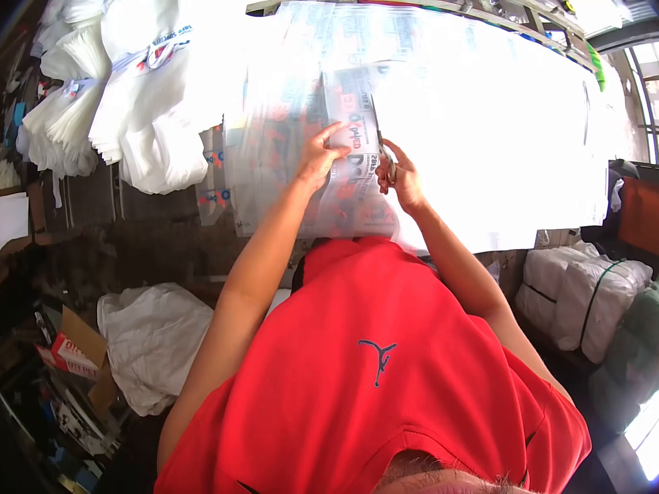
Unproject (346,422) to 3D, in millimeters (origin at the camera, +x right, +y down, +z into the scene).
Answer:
(11, 134, 161)

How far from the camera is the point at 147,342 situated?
2.901ft

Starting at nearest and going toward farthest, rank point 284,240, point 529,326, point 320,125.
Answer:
point 284,240, point 320,125, point 529,326

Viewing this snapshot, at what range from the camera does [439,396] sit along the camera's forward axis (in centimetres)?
17.0

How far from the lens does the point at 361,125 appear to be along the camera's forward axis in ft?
1.623

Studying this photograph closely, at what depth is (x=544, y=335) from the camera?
1.013 metres

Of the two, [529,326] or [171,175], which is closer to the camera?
[171,175]

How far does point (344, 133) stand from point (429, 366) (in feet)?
1.483

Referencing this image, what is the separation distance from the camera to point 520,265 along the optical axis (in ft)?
4.339

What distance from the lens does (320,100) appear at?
20.40 inches

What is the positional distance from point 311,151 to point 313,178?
2.08 inches

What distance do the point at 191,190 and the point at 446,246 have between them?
0.638 meters

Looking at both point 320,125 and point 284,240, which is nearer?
point 284,240

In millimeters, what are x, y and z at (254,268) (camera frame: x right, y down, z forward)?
(-113, 32, 370)

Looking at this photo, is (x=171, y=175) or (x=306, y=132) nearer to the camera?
(x=171, y=175)

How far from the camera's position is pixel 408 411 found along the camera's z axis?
164 mm

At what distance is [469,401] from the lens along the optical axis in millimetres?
158

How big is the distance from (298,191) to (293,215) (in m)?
0.043

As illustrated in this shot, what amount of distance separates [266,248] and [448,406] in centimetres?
32.6

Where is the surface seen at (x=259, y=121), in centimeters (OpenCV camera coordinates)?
(-17.1, -30.2, 54.5)

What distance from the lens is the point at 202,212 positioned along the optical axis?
62.5cm

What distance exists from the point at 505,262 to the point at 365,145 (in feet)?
4.742

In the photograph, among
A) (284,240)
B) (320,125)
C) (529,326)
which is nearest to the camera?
(284,240)
